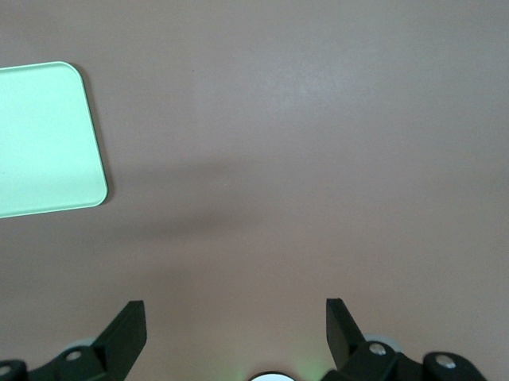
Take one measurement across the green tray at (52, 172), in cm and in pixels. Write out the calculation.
Real span ≈ 26.9 cm
Edge pixels: (36, 64), (54, 210)
Apparent span = √((54 − 36)² + (210 − 64)²) = 147 px
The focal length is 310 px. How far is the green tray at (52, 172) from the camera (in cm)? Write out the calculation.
Depth = focal length × real span / apparent span = 310 × 26.9 / 147 = 56.7 cm
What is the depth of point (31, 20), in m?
0.53
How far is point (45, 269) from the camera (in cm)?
63.0
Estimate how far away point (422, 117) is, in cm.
57.2
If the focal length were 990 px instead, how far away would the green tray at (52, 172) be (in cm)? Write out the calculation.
Depth = focal length × real span / apparent span = 990 × 26.9 / 147 = 181.2 cm
